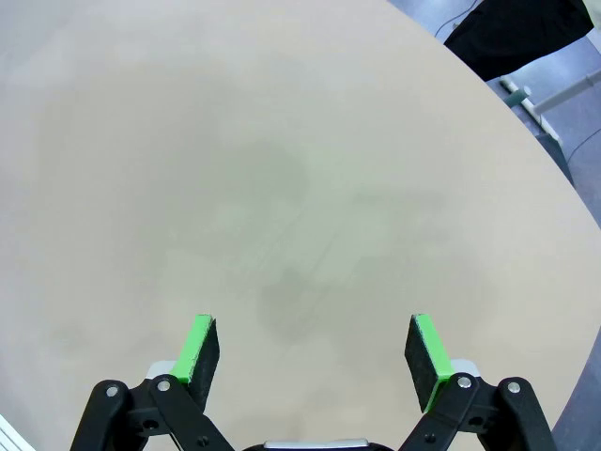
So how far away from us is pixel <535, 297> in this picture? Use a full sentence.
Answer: Along the camera's viewing axis, pixel <535, 297> is 302 millimeters out.
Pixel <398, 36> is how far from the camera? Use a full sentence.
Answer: Pixel <398, 36> is at a depth of 313 millimeters.
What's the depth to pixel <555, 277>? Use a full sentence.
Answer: The range from the camera to pixel <555, 277> is 311 millimeters.
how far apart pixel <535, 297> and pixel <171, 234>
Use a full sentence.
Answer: Pixel <535, 297> and pixel <171, 234> are 366 millimeters apart.
